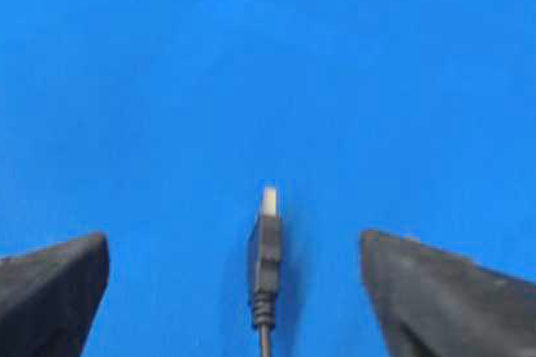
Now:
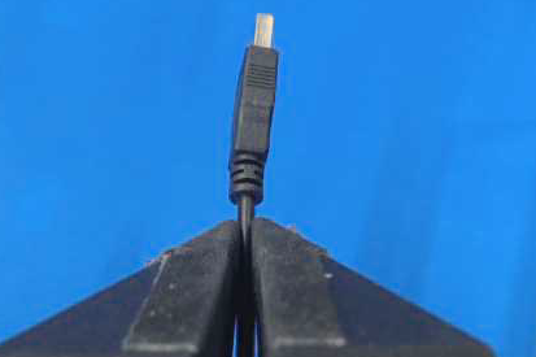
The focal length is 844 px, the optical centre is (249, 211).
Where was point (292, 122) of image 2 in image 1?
[363, 200]
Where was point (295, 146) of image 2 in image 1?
[365, 220]
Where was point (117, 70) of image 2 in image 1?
[208, 139]
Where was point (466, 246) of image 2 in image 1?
hidden
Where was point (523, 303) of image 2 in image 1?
out of view
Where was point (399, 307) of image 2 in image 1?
on the gripper
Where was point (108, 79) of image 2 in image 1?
[200, 146]
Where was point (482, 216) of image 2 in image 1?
out of view
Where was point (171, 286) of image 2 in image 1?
on the gripper
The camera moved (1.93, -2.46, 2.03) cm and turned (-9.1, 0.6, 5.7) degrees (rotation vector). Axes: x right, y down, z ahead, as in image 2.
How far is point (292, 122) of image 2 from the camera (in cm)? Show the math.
Same point in image 1: (363, 200)
Lens distortion: small
Without the rotation = (363, 200) rotated by (9.1, -0.6, -5.7) degrees = (347, 54)
Disparity in y = 54 - 122 = -68 px
Pixels from centre = 54 - 211 = -157 px
Depth = (focal length * move down - pixels from centre * move ahead) / disparity = (844 * (-2.46) - (-157) * 2.03) / (-68) = (-2076.24 - (-318.71)) / (-68) = -1757.53 / (-68) = 25.8 cm
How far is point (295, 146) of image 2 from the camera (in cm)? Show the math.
Same point in image 1: (365, 220)
Lens distortion: small
Without the rotation = (365, 220) rotated by (9.1, -0.6, -5.7) degrees = (351, 74)
Disparity in y = 74 - 146 = -72 px
Pixels from centre = 74 - 211 = -137 px
Depth = (focal length * move down - pixels from centre * move ahead) / disparity = (844 * (-2.46) - (-137) * 2.03) / (-72) = (-2076.24 - (-278.11)) / (-72) = -1798.13 / (-72) = 25.0 cm
